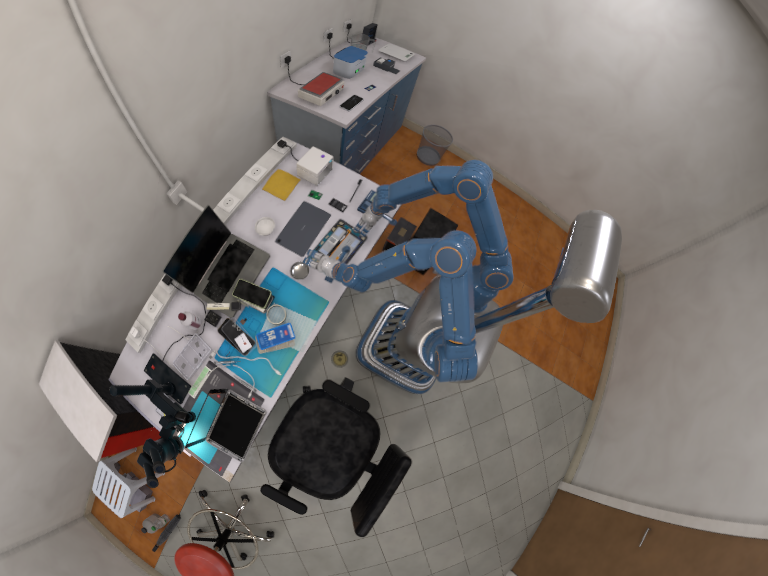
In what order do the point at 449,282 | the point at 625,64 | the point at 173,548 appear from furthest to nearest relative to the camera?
the point at 173,548
the point at 625,64
the point at 449,282

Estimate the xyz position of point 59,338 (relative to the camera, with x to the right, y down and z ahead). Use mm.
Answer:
(-1448, 225, 745)

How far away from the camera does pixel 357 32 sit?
64.04 inches

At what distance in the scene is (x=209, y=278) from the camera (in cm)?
109.0

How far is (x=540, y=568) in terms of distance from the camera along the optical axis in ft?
4.364

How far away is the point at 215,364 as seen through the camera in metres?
1.024

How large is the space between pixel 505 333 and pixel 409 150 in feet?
5.711

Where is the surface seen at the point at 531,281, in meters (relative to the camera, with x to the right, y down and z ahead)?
(1.236, -0.054, 2.293)

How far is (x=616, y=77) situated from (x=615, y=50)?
0.193 m

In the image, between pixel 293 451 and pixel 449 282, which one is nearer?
pixel 449 282

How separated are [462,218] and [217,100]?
1.937 m

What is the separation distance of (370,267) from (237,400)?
0.741 meters

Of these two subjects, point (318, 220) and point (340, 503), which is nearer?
point (318, 220)

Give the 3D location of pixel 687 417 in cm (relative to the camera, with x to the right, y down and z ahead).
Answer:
(201.5, 86.0, 109.9)

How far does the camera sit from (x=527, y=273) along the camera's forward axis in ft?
7.569

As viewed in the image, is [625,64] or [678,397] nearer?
[625,64]

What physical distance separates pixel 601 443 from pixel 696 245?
1916 mm

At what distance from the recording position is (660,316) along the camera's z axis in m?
1.775

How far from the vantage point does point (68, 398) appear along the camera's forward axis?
2.184ft

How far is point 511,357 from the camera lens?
2.071 metres

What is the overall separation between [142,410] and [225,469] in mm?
443

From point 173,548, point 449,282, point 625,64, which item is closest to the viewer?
point 449,282

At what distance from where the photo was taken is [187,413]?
81.1cm
